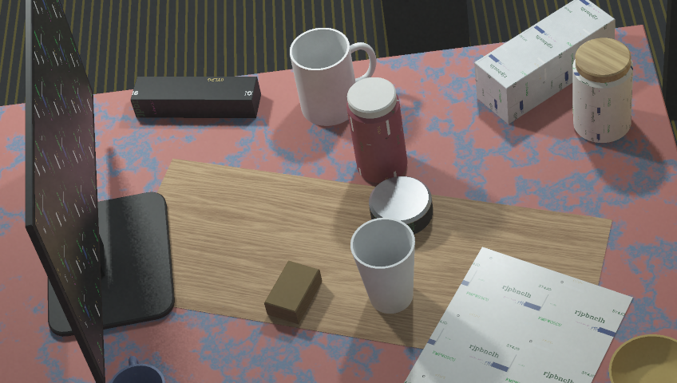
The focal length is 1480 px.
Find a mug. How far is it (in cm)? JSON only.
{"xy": [326, 82], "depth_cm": 207.6}
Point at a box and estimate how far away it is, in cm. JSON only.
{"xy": [538, 59], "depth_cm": 207.3}
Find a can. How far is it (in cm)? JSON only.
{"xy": [402, 202], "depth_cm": 198.6}
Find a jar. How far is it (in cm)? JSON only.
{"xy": [377, 129], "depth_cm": 197.0}
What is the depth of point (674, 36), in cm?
307.3
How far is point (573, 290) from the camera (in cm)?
190.1
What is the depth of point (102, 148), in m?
2.171
